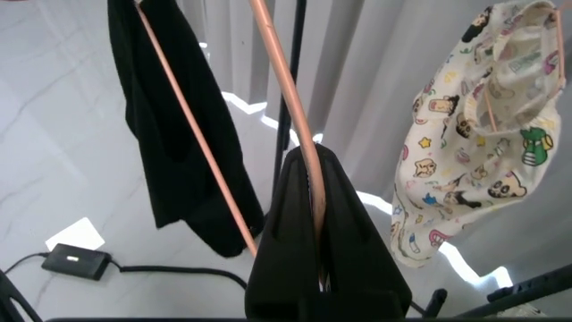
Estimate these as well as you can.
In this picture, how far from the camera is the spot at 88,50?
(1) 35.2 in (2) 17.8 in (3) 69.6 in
(3) 69.6 in
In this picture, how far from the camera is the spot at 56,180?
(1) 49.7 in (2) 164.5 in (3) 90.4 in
(1) 49.7 in
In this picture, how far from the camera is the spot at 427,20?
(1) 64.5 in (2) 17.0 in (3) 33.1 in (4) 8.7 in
(3) 33.1 in
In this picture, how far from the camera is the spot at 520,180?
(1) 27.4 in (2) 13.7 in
(2) 13.7 in
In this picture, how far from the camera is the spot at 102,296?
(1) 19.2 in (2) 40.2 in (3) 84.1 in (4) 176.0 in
(2) 40.2 in
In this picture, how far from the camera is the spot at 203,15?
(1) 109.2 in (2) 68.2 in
(2) 68.2 in
